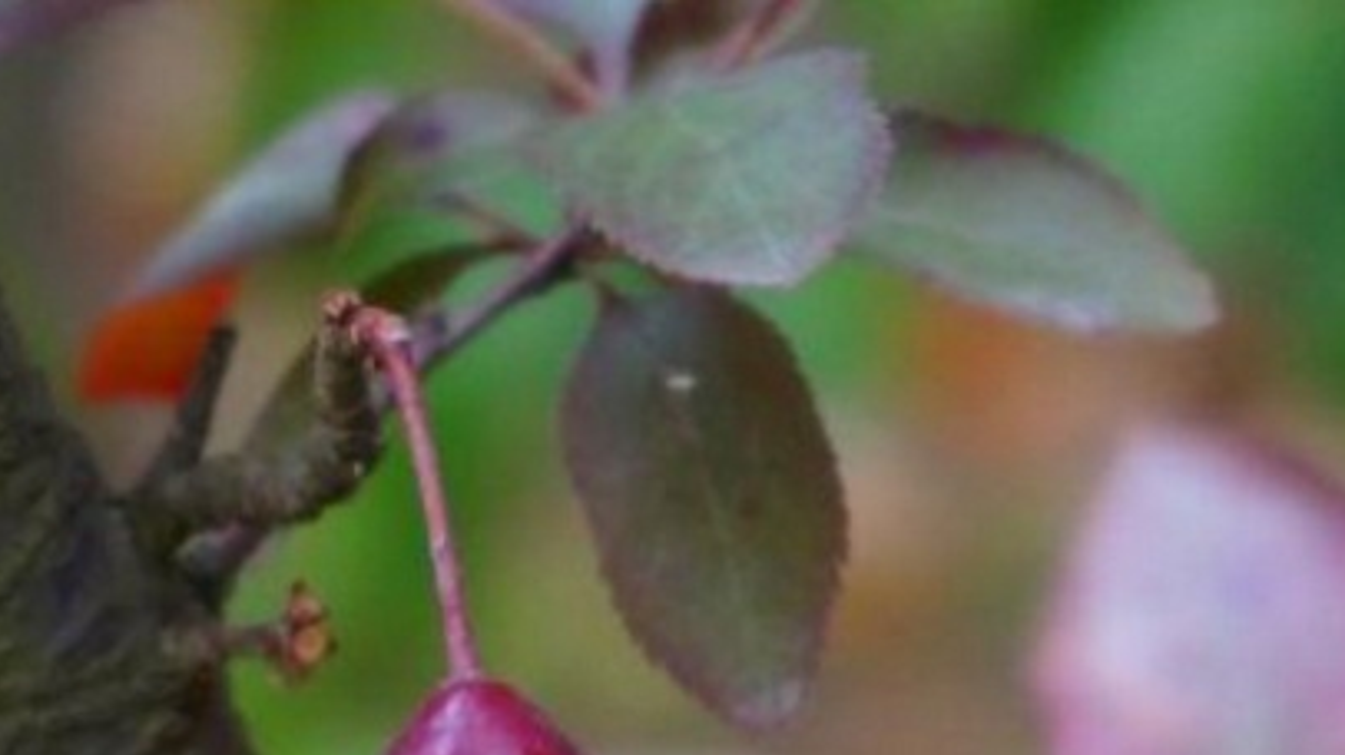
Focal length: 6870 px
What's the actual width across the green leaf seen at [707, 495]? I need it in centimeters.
1.3 cm.
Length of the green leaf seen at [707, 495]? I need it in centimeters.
2.3 cm.
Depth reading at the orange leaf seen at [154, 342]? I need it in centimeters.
39.4 cm.
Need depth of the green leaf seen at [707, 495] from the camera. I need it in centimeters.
35.0 cm.
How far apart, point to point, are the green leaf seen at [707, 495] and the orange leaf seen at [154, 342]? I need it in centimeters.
5.4 cm.
